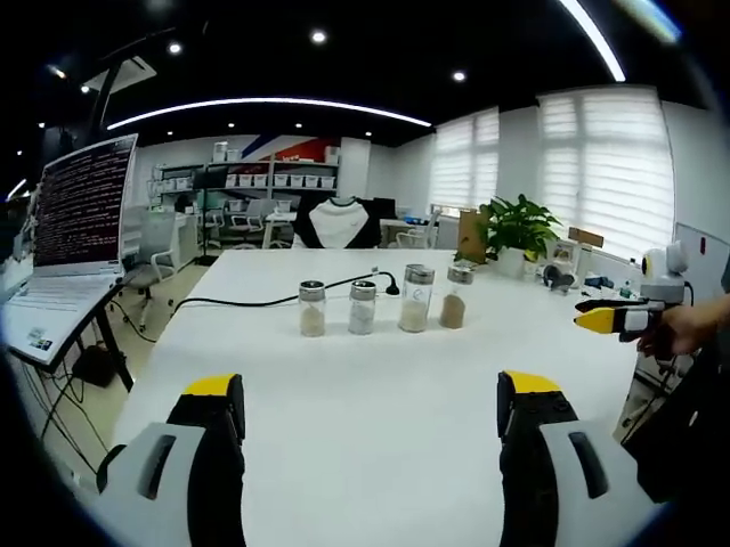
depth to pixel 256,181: 4.39 m
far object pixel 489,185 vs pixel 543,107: pixel 489,185
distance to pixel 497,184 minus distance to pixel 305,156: -1.94 m
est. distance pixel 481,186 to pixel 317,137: 3.83 m
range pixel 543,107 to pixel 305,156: 4.74 m
